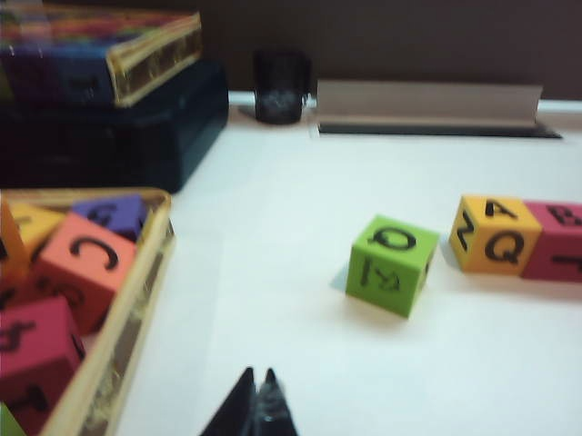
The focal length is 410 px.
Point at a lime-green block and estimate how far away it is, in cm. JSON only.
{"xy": [391, 263], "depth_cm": 28.8}
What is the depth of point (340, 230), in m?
0.403
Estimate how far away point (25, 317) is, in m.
0.227
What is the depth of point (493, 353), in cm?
28.2
